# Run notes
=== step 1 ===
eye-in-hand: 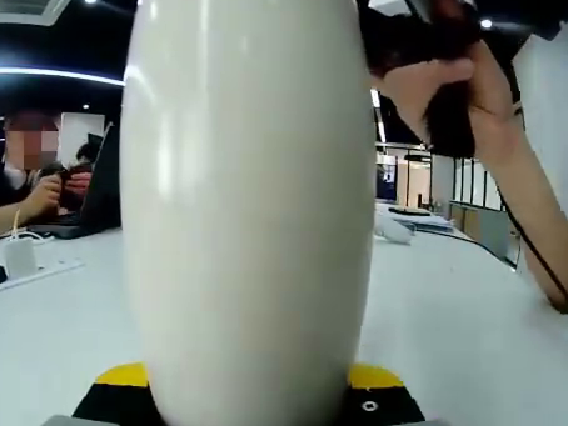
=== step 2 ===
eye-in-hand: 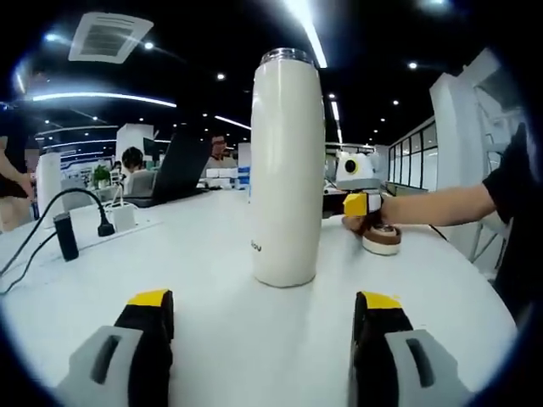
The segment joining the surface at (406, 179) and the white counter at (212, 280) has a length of 606 cm.
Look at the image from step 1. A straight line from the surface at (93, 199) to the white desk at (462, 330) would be 61 cm long.
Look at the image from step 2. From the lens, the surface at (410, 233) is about 24 cm away.
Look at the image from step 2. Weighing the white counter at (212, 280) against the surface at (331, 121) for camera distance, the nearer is the white counter at (212, 280).
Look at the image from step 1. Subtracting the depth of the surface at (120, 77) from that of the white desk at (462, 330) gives -310 cm.
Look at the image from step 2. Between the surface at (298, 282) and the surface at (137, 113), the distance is 571 cm.
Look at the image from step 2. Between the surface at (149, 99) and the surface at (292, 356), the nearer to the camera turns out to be the surface at (292, 356).
